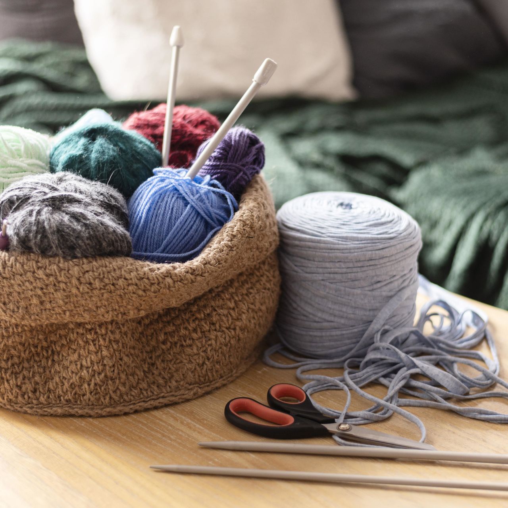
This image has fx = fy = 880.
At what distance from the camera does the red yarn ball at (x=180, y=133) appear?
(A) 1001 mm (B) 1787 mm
(A) 1001 mm
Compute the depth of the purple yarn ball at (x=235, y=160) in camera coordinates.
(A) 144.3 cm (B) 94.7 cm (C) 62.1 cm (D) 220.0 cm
(B) 94.7 cm
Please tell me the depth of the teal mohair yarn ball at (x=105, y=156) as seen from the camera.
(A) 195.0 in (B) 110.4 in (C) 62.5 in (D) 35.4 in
(D) 35.4 in
